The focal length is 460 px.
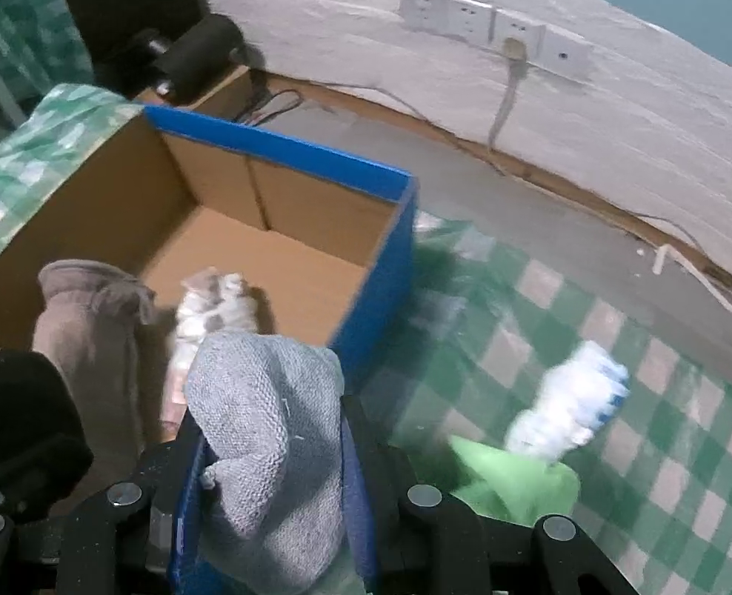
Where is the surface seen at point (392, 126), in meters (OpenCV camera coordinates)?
(0.067, -0.369, 0.948)

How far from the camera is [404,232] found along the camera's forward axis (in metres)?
0.253

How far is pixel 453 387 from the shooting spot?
0.289m

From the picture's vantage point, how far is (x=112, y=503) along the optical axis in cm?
6.7

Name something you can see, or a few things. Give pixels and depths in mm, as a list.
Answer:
- green sock (510, 474): 239 mm
- grey sock (271, 430): 90 mm
- white-blue sock (567, 401): 256 mm

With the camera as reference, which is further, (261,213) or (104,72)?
(104,72)

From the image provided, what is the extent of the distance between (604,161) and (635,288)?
24.0 cm

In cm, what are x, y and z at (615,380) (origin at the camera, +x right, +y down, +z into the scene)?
(15.9, 5.0, 25.4)

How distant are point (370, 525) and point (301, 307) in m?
0.265

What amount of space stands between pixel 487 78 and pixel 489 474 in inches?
28.62

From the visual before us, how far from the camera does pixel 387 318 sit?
0.994 feet

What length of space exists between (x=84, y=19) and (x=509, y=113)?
2.721 ft

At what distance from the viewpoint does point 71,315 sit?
23.6 cm

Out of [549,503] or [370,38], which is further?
[370,38]

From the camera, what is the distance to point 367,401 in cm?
29.2

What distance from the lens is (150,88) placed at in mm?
835

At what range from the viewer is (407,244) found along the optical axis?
27.7cm
